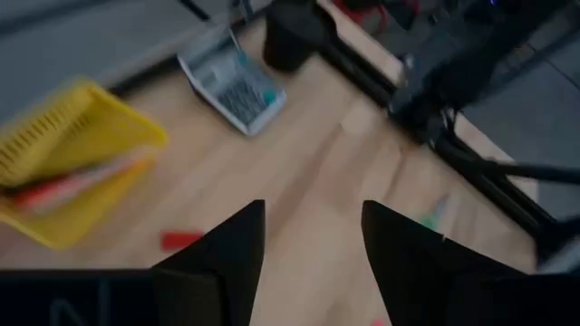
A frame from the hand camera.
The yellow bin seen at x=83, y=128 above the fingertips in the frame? Yes
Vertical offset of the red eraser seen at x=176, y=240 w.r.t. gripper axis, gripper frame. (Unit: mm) Down by 139mm
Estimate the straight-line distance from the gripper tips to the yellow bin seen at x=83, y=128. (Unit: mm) ~352mm
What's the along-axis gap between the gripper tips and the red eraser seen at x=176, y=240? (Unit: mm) ~189mm
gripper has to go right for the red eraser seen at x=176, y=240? No
